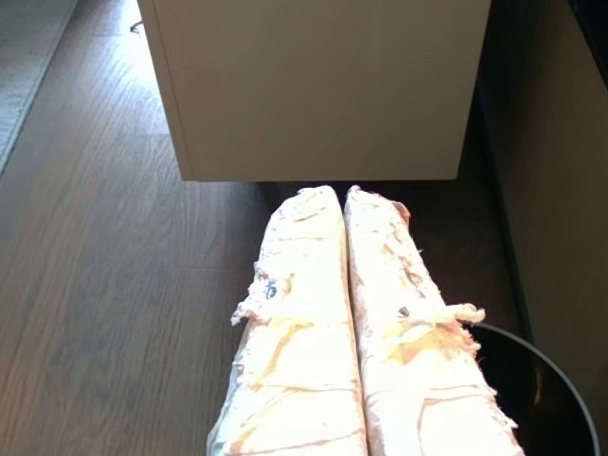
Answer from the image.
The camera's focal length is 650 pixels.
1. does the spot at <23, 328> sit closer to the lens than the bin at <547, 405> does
No
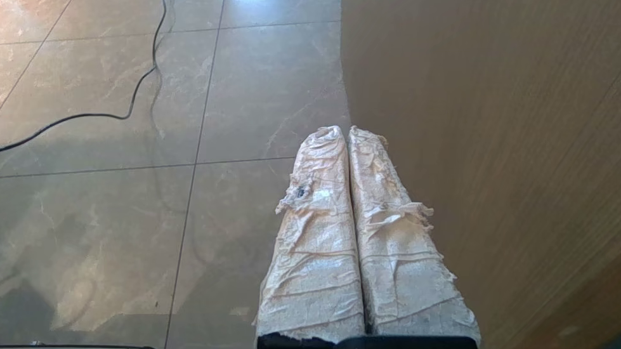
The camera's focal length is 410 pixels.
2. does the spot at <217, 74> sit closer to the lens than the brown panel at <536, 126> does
No
